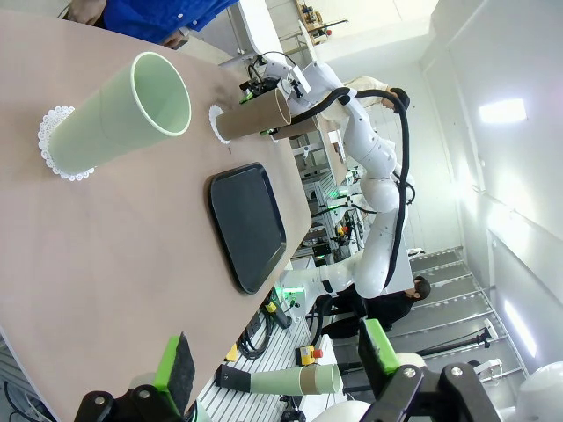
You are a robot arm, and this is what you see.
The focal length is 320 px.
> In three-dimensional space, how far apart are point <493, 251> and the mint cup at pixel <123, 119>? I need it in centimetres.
approximately 457.3 centimetres
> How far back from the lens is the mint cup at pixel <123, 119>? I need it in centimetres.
approximately 24.1 centimetres
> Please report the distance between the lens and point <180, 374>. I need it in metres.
approximately 0.109 metres
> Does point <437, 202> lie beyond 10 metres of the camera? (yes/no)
no
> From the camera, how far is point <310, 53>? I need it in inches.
approximately 141.6 inches
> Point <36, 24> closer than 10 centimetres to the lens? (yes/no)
no
